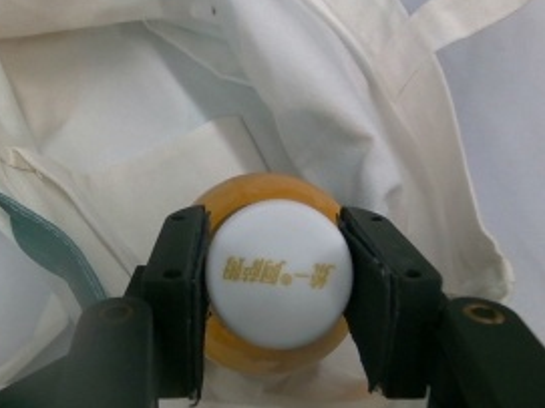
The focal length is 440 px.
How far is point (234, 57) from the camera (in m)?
0.26
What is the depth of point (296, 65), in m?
0.17
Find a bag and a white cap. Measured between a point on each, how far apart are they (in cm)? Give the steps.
Bag: at (95, 91), depth ≈ 26.5 cm
White cap: at (278, 262), depth ≈ 8.9 cm
Difference in the image plane ≈ 12.6 cm
Depth difference = 26.5 - 8.9 = 17.6 cm
Distance = √(difference in the image plane² + depth difference²) = √(12.6² + 17.6²) = 21.6 cm
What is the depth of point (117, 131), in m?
0.26
